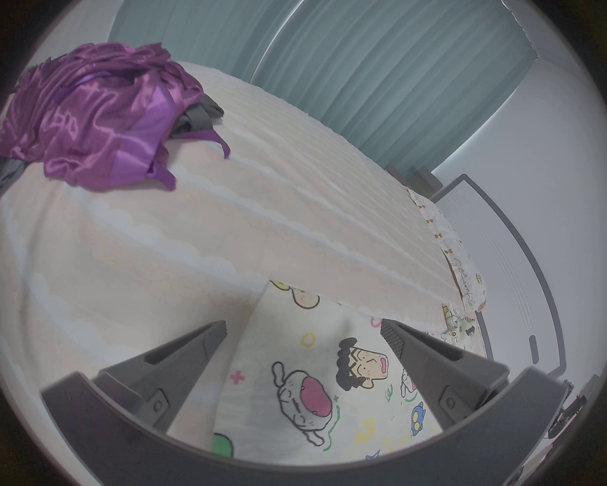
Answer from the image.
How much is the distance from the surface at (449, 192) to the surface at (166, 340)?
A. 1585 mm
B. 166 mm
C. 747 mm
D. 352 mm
A
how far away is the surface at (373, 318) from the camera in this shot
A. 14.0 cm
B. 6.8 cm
A
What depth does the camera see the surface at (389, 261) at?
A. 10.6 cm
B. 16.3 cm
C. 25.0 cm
C
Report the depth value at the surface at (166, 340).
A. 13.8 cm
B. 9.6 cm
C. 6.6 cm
C
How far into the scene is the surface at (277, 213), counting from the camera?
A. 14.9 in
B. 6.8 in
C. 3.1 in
B
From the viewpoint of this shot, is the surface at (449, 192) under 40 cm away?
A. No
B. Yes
A
